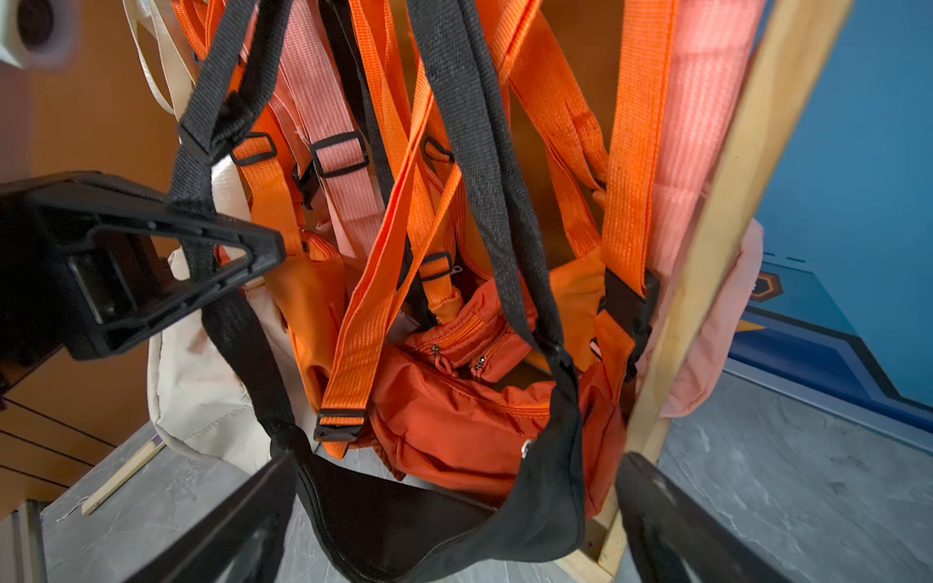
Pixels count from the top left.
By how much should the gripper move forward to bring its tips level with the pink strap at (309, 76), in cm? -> around 22.7 cm
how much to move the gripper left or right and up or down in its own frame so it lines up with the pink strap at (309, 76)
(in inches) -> left: 4.5 in and up: 4.3 in
